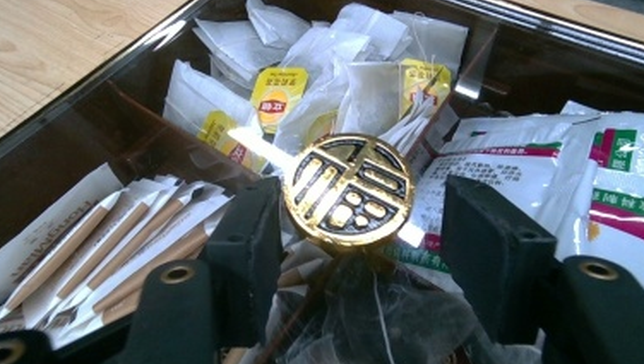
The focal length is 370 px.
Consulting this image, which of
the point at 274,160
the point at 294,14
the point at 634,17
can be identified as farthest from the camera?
the point at 634,17

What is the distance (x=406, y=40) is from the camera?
17.6cm

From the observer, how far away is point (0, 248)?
142 mm

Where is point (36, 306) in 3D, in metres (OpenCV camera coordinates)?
(-0.103, 0.045, 0.136)

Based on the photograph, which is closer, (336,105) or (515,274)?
(515,274)

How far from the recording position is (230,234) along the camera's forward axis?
0.073 meters

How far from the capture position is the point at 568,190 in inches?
4.84

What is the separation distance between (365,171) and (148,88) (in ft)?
0.414

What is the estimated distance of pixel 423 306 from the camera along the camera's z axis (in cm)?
10.3

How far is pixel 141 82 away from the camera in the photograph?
0.167 m

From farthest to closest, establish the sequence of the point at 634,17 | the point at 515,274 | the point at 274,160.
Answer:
the point at 634,17
the point at 274,160
the point at 515,274

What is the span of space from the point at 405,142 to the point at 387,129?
0.017 meters

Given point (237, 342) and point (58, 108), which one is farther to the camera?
point (58, 108)

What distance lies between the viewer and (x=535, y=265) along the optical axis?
6.7 cm

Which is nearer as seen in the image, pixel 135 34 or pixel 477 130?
pixel 477 130

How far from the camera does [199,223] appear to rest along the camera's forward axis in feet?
0.464

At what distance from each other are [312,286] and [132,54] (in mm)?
127

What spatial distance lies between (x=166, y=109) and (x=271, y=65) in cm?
5.4

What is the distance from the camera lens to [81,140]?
15.7cm

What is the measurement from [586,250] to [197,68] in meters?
0.177

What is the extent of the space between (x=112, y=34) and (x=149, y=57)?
13.5 centimetres

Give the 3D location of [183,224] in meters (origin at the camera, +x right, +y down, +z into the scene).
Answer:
(-0.053, 0.016, 0.144)

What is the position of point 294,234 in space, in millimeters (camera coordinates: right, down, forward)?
(-9, 17, 121)
